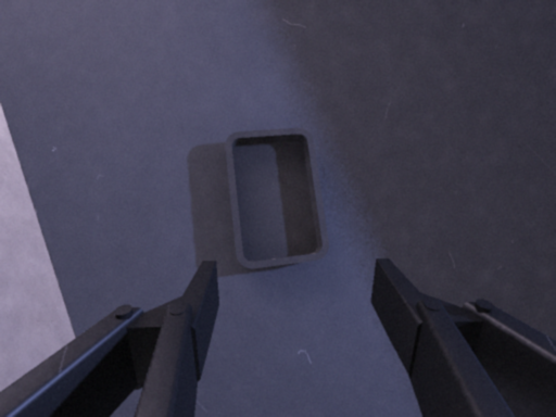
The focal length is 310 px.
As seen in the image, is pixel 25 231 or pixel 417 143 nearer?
pixel 417 143

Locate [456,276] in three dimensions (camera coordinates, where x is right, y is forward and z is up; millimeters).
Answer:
(144, 246, -55)

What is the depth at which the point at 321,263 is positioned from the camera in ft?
0.764

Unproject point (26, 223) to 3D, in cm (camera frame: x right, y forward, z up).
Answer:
(-64.9, 78.9, -3.8)

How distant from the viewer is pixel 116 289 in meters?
0.211

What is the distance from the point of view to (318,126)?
0.822 feet

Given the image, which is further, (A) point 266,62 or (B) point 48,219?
(A) point 266,62

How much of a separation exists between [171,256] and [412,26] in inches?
11.36

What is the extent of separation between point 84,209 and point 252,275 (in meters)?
0.129

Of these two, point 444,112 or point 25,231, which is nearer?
point 444,112

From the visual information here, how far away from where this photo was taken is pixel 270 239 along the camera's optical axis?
22.8 cm

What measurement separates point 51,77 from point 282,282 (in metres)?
0.231

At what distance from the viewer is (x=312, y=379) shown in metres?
0.219

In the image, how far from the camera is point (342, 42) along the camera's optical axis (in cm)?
26.6

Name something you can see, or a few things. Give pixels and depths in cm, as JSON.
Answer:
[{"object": "tray", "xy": [276, 198], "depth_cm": 23.3}]

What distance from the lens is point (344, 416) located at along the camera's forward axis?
218mm

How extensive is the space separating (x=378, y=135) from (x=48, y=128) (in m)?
0.254

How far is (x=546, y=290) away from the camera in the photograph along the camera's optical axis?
0.254 m
